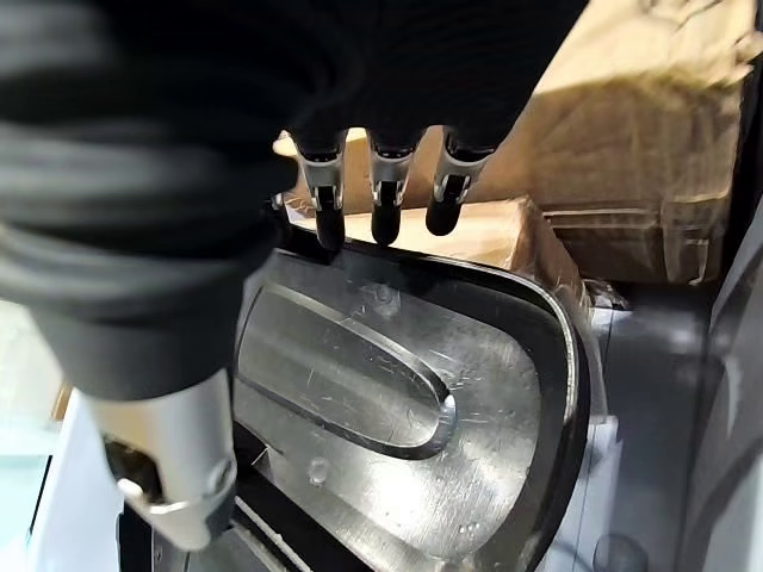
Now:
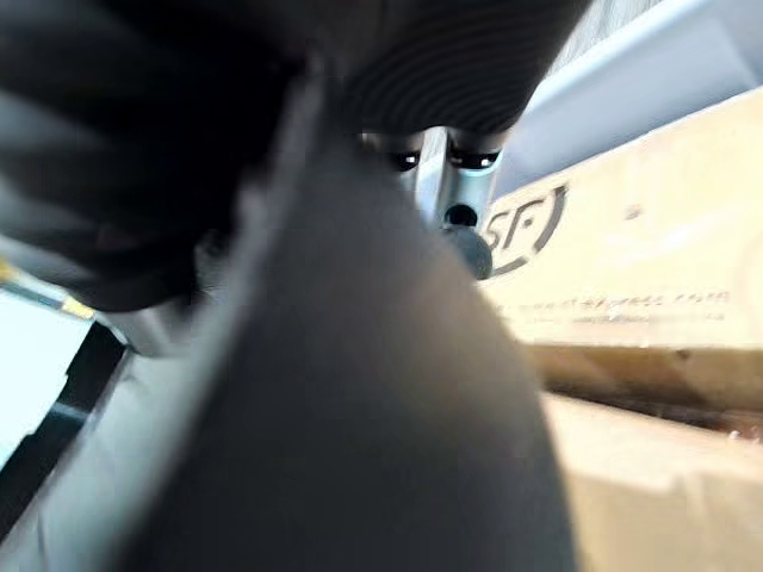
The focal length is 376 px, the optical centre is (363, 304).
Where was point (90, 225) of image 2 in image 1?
moved
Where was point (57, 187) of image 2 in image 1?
moved
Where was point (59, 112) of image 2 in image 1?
moved
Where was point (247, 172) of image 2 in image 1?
moved
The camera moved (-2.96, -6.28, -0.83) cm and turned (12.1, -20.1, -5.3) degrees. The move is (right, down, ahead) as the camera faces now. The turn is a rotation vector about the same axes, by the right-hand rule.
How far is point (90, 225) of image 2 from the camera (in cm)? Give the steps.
Same point in image 1: it moved, so can't triangulate
Estimated depth ≈ 5.1 cm
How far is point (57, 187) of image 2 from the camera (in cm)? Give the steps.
Same point in image 1: it moved, so can't triangulate
Estimated depth ≈ 4.8 cm
